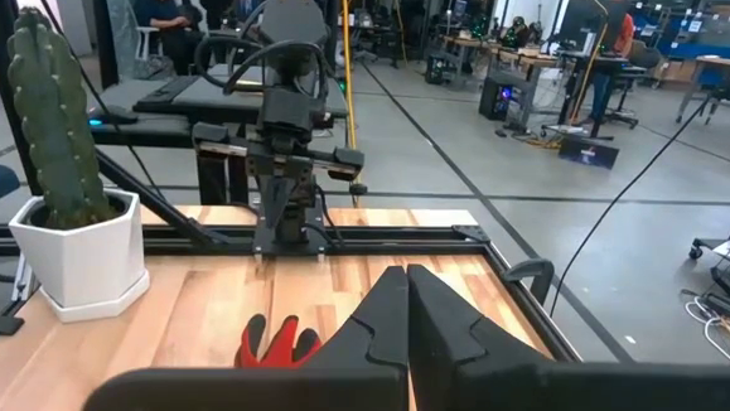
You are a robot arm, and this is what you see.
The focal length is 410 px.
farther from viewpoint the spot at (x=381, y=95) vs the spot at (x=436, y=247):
spot at (x=381, y=95)
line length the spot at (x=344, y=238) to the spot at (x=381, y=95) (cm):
557
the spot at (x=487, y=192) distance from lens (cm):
327
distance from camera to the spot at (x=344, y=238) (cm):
77
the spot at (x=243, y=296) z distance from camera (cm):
61
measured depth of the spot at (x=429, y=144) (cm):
424
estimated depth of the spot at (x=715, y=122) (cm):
604
